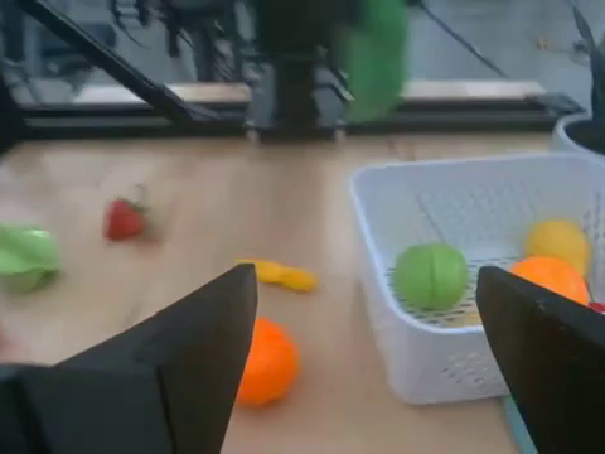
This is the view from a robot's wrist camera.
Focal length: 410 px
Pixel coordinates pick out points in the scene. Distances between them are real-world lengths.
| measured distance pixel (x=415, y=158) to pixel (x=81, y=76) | 242.0 cm. |
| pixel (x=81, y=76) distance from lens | 232.9 cm. |
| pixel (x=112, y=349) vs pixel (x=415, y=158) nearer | Pixel (x=112, y=349). |
